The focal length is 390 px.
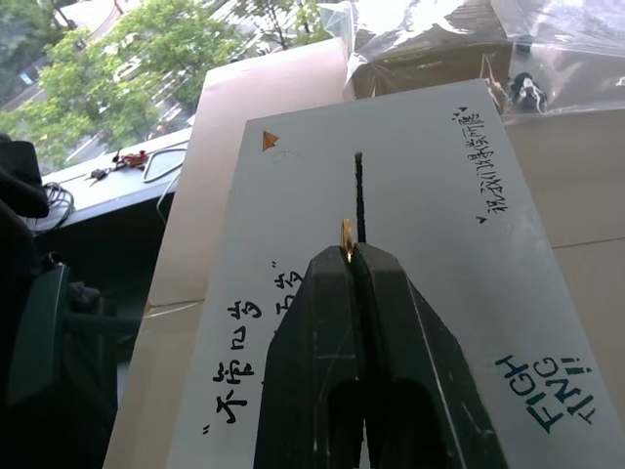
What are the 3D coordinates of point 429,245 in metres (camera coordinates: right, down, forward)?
(0.036, 0.004, 0.122)

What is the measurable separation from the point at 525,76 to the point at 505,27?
0.042 meters

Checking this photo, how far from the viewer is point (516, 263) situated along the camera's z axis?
113 millimetres

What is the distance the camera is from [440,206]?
0.130 meters

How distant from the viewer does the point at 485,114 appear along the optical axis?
15.3 centimetres

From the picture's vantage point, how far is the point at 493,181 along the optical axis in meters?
0.132

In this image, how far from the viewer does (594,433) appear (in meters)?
0.085

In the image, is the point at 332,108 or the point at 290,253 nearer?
the point at 290,253

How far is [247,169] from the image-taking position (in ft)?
0.546

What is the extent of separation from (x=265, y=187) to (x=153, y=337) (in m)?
0.230

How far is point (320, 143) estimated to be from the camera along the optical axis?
0.531 ft

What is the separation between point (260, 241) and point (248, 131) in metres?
0.069

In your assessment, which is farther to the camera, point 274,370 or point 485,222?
point 485,222

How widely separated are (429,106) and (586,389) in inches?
4.60

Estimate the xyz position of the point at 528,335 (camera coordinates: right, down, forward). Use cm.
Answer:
(5.6, 2.7, 10.1)

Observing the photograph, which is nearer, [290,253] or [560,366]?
[560,366]

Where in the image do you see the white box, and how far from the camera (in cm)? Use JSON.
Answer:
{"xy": [420, 244], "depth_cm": 12.3}

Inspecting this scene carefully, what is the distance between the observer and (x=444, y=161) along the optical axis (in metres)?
0.142
